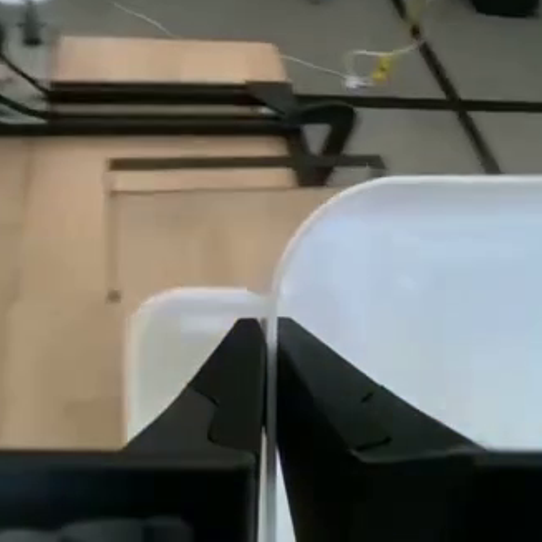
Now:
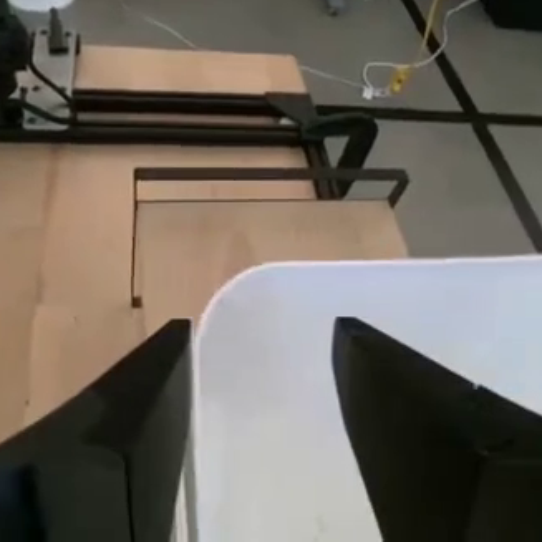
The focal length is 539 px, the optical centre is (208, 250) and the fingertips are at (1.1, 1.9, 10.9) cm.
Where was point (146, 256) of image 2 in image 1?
[122, 249]
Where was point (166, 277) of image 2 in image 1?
[141, 270]
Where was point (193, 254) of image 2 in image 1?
[168, 246]
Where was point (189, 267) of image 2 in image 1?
[164, 260]
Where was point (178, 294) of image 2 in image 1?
[152, 288]
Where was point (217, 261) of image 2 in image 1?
[193, 253]
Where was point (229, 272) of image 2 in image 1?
[205, 263]
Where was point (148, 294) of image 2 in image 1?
[123, 287]
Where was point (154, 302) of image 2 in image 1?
[130, 296]
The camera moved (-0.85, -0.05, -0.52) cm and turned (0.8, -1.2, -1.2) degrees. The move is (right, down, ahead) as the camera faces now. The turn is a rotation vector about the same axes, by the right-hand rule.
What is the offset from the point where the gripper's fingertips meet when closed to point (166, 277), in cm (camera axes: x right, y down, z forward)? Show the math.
In image 1: (141, 270)
Lens distortion: small
Corrected for the turn = (141, 270) rotated by (-0.8, 1.2, 1.2) degrees = (152, 276)
Disparity in x = 152 − 166 = -14 px
Pixels from centre = 152 − 208 = -56 px
Depth = (focal length × move right − pixels from centre × move ahead) / disparity = (539 × (-0.85) − (-56) × (-0.52)) / (-14) = (-458.15 − 29.12) / (-14) = -487.27 / (-14) = 34.8 cm
Right of the camera = (x − centre x) × depth / focal length = (166 − 208) × 34.8 / 539 = -2.7 cm
Down from the camera = (y − centre y) × depth / focal length = (277 − 250) × 34.8 / 539 = 1.7 cm
Offset = (right, down, depth) − fingertips = (-2.7, 1.7, 34.8) − (1.1, 1.9, 10.9) = (-3.8, -0.2, 23.9) cm
Would the fingertips close on that exact spot? no
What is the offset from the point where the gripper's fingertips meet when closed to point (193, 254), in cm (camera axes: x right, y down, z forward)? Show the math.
In image 1: (168, 246)
Lens distortion: small, but the point shifts too little to triangulate reliably
Depth ≈ 37.1 cm
Right of the camera = (x − centre x) × depth / focal length = (193 − 208) × 37.1 / 539 = -1.0 cm
Down from the camera = (y − centre y) × depth / focal length = (254 − 250) × 37.1 / 539 = 0.3 cm
Offset = (right, down, depth) − fingertips = (-1.0, 0.3, 37.1) − (1.1, 1.9, 10.9) = (-2.1, -1.6, 26.2) cm
Would the fingertips close on that exact spot? no
